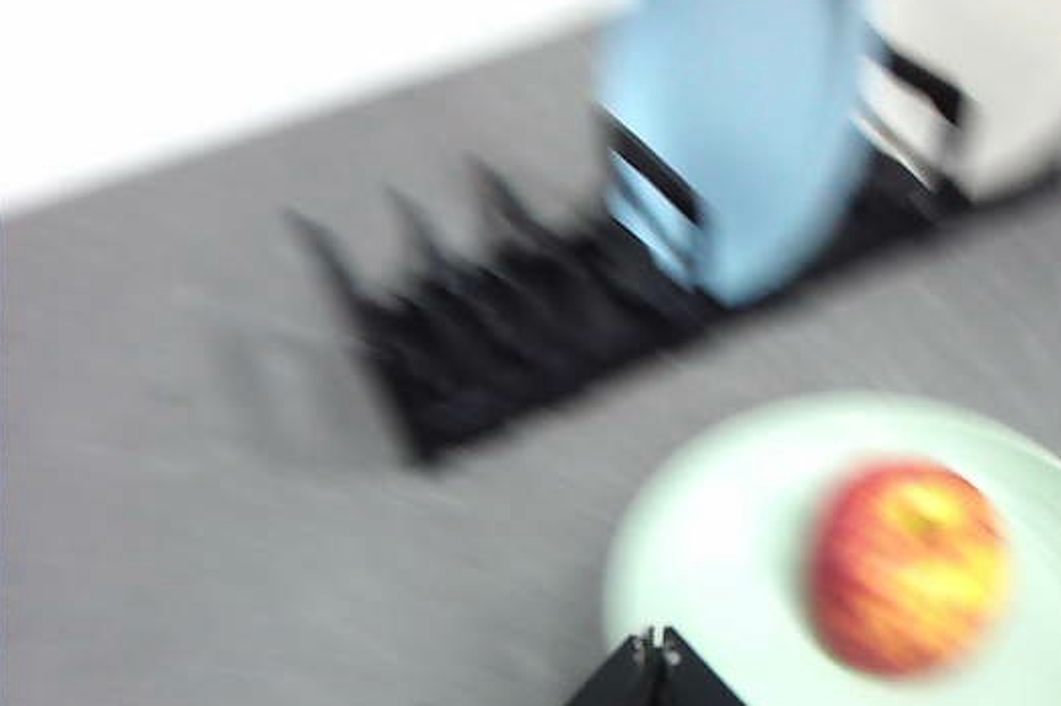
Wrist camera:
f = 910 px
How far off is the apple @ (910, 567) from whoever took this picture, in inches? 13.0 in
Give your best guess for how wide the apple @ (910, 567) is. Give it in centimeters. 7.2 cm
